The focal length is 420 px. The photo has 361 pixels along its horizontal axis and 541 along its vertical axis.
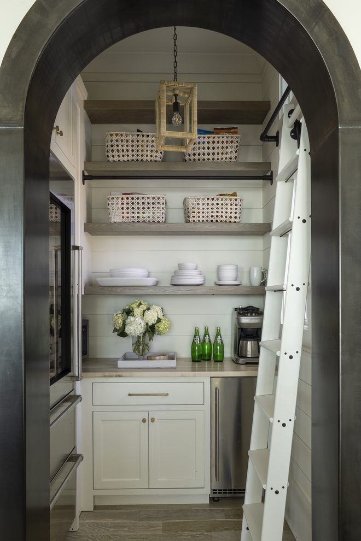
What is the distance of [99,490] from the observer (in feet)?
8.80

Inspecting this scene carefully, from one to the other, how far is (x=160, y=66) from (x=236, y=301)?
194 centimetres

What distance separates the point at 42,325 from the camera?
1323 mm

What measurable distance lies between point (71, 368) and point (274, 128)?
6.78ft

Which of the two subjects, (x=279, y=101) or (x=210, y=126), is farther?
(x=210, y=126)

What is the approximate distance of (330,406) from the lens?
121 cm

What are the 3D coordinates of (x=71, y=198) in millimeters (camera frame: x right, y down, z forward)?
(-653, -433, 2516)

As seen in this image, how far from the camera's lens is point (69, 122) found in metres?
2.50

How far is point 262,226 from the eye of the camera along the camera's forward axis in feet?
9.64

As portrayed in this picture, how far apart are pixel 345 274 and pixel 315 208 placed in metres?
0.28

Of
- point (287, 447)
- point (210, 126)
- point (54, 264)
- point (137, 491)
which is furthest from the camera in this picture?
point (210, 126)

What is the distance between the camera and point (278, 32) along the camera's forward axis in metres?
1.33

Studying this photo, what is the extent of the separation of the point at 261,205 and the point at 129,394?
1743 millimetres

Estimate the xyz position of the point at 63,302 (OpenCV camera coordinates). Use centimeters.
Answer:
(-66, 18, 235)

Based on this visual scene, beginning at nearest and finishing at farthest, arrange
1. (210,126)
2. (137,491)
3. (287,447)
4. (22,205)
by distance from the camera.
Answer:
(22,205) → (287,447) → (137,491) → (210,126)

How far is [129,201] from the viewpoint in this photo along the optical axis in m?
2.92

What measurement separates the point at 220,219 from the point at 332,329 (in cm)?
184

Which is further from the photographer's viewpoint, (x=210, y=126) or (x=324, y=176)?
(x=210, y=126)

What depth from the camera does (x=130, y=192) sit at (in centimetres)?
327

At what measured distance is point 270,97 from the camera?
9.81 feet

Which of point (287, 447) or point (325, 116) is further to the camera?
point (287, 447)

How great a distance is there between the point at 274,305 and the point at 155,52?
2.30 meters

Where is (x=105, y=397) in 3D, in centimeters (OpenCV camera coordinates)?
(-48, 82, 270)
